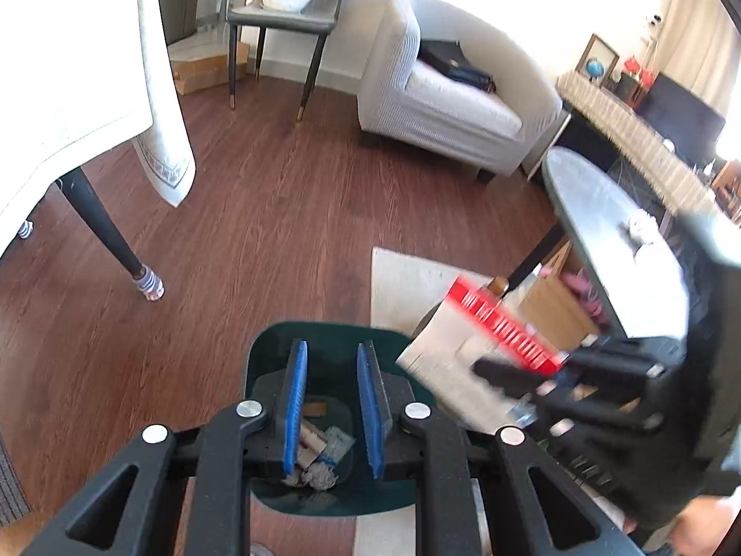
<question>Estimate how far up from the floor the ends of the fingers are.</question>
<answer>around 493 millimeters</answer>
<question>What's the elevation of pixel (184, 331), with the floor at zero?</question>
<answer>around 0 millimeters</answer>
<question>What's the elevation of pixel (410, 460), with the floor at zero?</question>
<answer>around 545 millimeters</answer>
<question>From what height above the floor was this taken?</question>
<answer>around 616 millimeters</answer>
